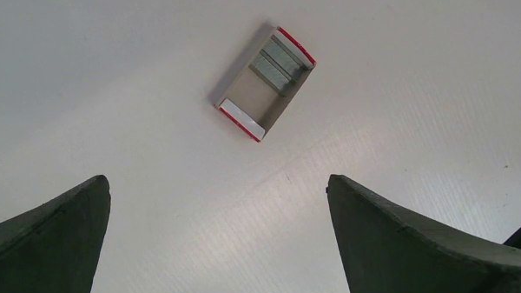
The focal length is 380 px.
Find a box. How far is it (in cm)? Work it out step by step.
Location: (262, 89)
Endpoints: (236, 125), (297, 42)
Size in pixels = sqrt((297 - 236)**2 + (125 - 42)**2) = 103 px
Real size ~ 7.0 cm
Distance = focal length * real size / size in pixels = 380 * 7.0 / 103 = 25.8 cm
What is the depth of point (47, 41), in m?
0.211
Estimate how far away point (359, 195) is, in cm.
11.8
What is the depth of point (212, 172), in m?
0.253
